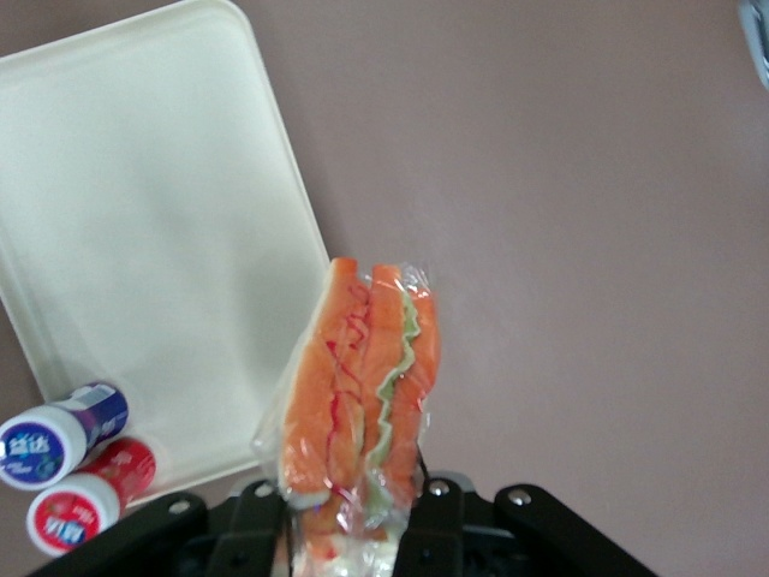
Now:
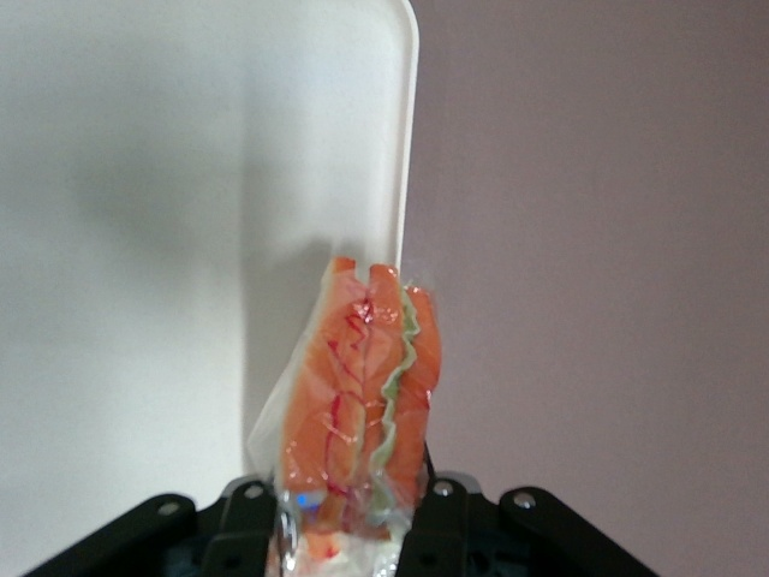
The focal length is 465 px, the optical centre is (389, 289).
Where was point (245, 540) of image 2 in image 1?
on the gripper
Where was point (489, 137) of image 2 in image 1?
[319, 57]
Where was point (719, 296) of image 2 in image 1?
[535, 90]
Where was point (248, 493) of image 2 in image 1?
on the gripper
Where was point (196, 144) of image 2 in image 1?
[157, 135]
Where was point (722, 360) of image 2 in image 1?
[564, 133]
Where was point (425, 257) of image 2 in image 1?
[312, 146]
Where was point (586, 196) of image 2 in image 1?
[400, 65]
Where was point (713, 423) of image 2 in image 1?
[582, 183]
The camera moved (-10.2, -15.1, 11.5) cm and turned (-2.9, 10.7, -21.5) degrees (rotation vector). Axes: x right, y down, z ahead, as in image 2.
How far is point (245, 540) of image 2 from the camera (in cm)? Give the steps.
Same point in image 1: it moves with the camera, so can't triangulate
Estimated depth ≈ 8.4 cm
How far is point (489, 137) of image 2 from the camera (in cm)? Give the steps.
Same point in image 1: (319, 57)
Lens distortion: small
Without the rotation = (319, 57) rotated by (2.9, -10.7, 21.5) degrees = (327, -7)
Parallax in x = 327 − 489 = -162 px
Pixels from centre = 327 − 389 = -62 px
Depth = (focal length × move right − pixels from centre × move ahead) / parallax = (465 × (-10.2) − (-62) × 11.5) / (-162) = (-4743 − (-713)) / (-162) = -4030 / (-162) = 24.9 cm
